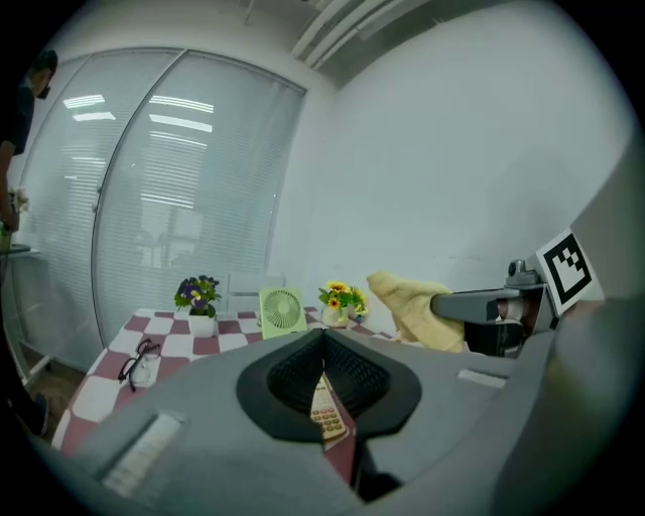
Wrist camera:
Input: i need the depth for the cloth located at (411, 301)
Output: Around 0.171 metres.
Input: In this picture, how far from the camera is the point at (238, 265)?
Output: Its depth is about 0.816 metres.
Input: Say how far the point at (238, 265) is from the cloth located at (411, 301).
Output: Somewhere around 0.879 metres.
Input: Which of these is closer to the viewer: the point at (325, 357) or the point at (319, 123)?
Output: The point at (325, 357), I think.
Input: The point at (300, 315) — depth?
Output: 0.428 metres from the camera.
Input: Is the point at (216, 132) nearer to the camera than the point at (425, 325), or the other way round?
Output: I'd say the point at (425, 325).
Input: Between the point at (300, 315) and the point at (319, 123), what's the distance?
Output: About 1.402 metres.
